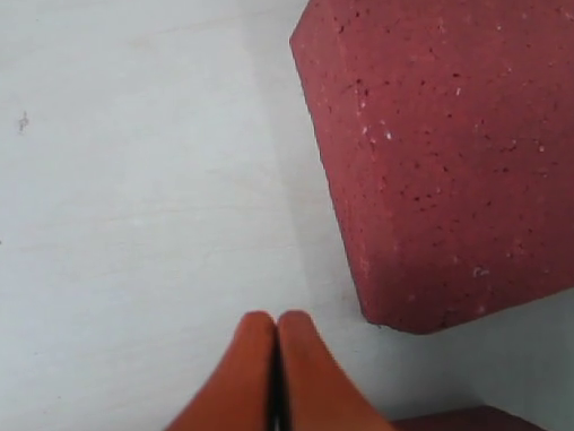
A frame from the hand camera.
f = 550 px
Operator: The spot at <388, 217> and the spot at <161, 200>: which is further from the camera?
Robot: The spot at <161, 200>
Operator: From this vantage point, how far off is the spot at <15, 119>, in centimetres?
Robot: 19.7 centimetres
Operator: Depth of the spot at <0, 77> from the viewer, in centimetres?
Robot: 19.8 centimetres
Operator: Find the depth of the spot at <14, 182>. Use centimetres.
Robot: 19.4 centimetres
